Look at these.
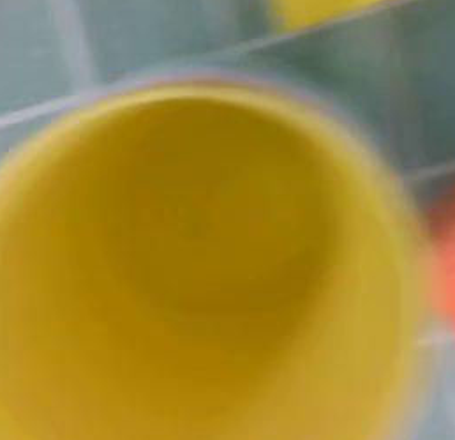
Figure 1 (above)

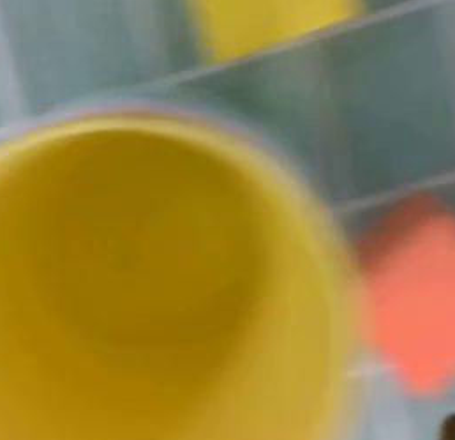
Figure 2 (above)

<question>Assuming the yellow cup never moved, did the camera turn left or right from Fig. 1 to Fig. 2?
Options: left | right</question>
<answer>right</answer>
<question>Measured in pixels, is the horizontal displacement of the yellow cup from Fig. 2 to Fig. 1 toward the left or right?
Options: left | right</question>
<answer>right</answer>
